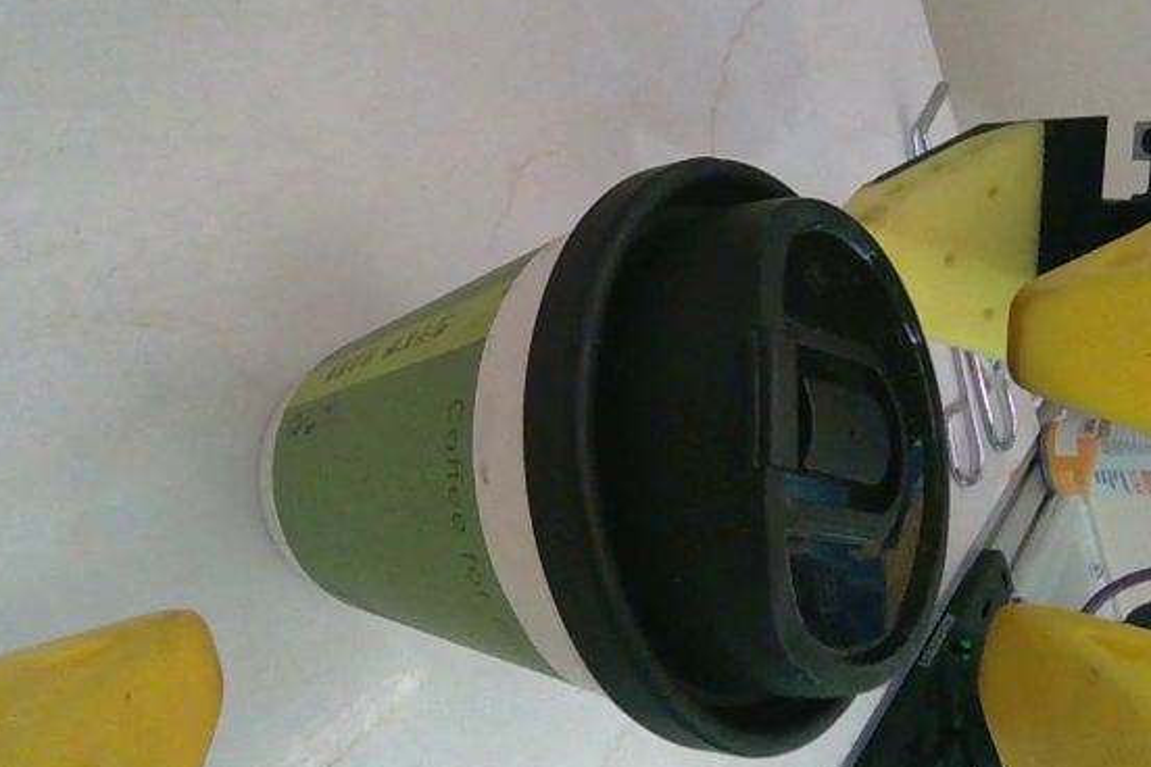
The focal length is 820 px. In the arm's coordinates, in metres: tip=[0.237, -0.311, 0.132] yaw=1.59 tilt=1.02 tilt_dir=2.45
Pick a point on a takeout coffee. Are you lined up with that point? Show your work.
Takeout coffee: pixel (751, 474)
Spot straight below the gripper: (597, 651)
Offset right in the image ≈ 0.008 m
Offset up in the image ≈ 0.019 m
Image right, in the arm's axes = (cos(yaw), sin(yaw)) = (cos(1.59), sin(1.59)) = (-0.019, 1.000)
Image up, in the arm's axes = (-sin(yaw), cos(yaw)) = (-1.000, -0.019)
Move = offset right · image right + offset up · image up = 0.008 · (-0.019, 1.000) + 0.019 · (-1.000, -0.019) = (-0.019, 0.008) m
Target = tip + move = (0.237, -0.311) + (-0.019, 0.008) = (0.218, -0.303) m
Length of the move = √((-0.019)² + 0.008²) = 0.021 m
Lined up (within 0.02 m)? 0.021 ≥ 0.02, so no
